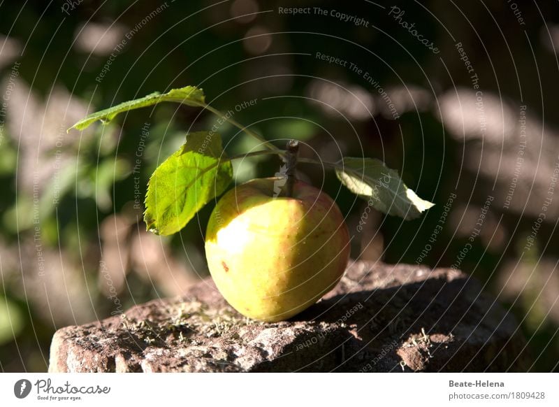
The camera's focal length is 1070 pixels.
Operator: how long the apple stem at (291, 166) in real life
Tell me briefly.
Robot: Estimated 2.8 centimeters.
Operator: Can you tell whether the apple at (275, 247) is broader than 14 centimeters?
Robot: no
Operator: How much length does the green leaf at (145, 101) have? Tell me briefly.
Robot: About 6.6 centimeters, I think.
Operator: What's the camera depth reading for the apple at (275, 247)? Tell me briefly.
Robot: It's 50.8 centimeters away.
Operator: To pick up the apple stem at (291, 166), how wide is it across? Tell me briefly.
Robot: Best guess: 0.6 centimeters.
